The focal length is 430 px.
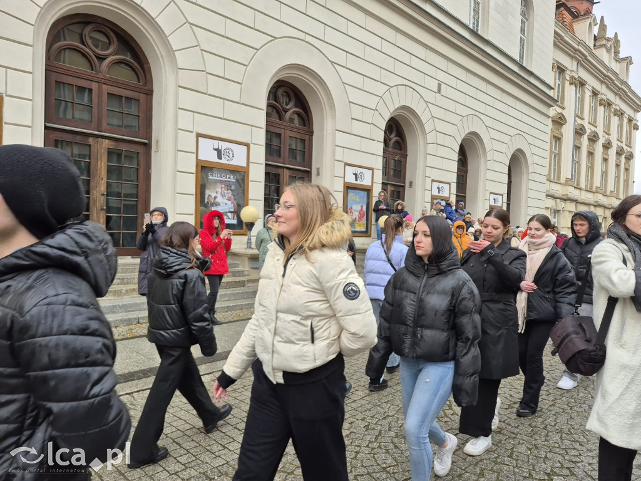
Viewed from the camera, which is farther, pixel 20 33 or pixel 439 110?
pixel 439 110

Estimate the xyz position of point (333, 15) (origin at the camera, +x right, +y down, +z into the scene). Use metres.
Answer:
(0.36, -6.30, 12.06)

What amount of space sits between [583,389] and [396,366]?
2164mm

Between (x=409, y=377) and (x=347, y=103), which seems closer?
(x=409, y=377)

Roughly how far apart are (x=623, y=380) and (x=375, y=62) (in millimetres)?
12646

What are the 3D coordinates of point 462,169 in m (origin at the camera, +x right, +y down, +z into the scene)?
(6.24, -3.13, 18.92)

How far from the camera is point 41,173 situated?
137cm

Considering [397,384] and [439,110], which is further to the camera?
[439,110]

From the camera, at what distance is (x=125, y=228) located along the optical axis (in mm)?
8992

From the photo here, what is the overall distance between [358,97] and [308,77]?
189 cm

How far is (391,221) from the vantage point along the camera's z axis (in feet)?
17.9

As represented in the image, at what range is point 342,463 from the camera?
7.44 feet

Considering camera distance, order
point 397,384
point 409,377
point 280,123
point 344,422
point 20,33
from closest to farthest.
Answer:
point 409,377
point 344,422
point 397,384
point 20,33
point 280,123

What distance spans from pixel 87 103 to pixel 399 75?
9.67 m

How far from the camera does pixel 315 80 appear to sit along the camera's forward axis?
39.3 ft

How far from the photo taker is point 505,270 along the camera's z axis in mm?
3543

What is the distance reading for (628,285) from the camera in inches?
94.6

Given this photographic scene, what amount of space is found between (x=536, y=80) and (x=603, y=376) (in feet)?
75.5

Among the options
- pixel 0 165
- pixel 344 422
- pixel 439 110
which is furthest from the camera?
pixel 439 110

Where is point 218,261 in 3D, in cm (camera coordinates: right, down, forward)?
(-175, 36, 738)

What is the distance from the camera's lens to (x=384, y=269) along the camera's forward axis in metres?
5.45

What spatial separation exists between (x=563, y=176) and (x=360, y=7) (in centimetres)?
2262

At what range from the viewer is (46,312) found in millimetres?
1300
